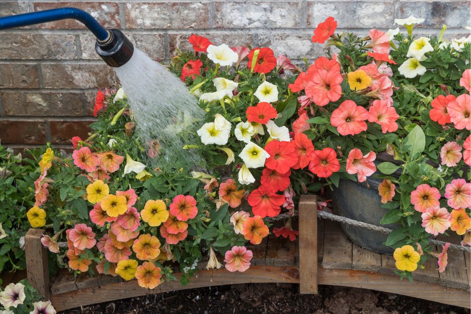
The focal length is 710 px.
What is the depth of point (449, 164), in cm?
131.9
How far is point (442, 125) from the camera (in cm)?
134.7
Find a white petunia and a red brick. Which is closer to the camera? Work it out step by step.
White petunia: pixel (213, 134), depth ≈ 135.0 cm
Red brick: pixel (77, 76), depth ≈ 178.9 cm
Comparison: 135.0 < 178.9
Closer: white petunia
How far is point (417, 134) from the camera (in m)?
1.335
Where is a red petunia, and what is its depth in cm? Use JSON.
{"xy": [265, 202], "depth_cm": 137.5}
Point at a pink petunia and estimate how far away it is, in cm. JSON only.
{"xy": [361, 164], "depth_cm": 133.4}
